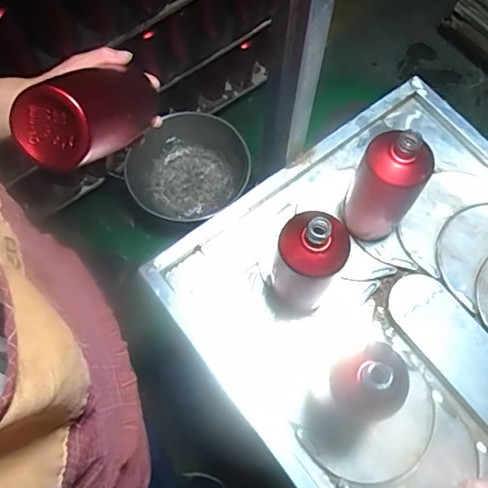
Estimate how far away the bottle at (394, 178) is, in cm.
65.8
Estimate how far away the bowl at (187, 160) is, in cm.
142.2
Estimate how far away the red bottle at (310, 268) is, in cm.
60.2
